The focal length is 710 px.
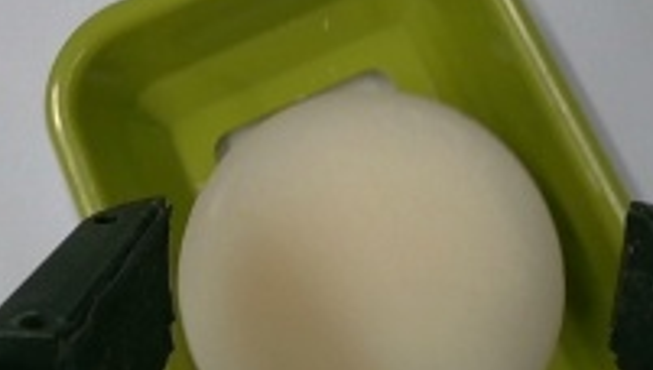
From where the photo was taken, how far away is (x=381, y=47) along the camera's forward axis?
0.522ft

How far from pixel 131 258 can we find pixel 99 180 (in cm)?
5.9

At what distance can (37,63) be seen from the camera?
0.578 ft

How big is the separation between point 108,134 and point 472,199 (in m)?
0.073

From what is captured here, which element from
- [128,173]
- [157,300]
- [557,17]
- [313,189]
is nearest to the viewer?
[157,300]

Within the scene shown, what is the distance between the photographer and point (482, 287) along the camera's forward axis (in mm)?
110

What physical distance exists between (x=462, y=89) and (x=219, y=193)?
2.40 inches

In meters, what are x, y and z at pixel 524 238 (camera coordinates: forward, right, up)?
(0.113, 0.032, -0.009)

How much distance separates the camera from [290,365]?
110 millimetres

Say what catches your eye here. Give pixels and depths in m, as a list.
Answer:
- small green dish (125,79): 0.145 m
- cream-white ball (371,280): 0.110 m

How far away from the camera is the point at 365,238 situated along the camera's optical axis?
0.111m

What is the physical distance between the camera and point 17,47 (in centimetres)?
17.8

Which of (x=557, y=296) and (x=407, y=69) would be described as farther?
(x=407, y=69)

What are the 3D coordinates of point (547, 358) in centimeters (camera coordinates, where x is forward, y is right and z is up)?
(11.2, 3.5, -2.8)

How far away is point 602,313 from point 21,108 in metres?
0.141

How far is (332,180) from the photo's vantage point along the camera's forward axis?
114 millimetres

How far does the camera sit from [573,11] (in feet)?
0.551

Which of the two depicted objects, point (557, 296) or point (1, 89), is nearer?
point (557, 296)
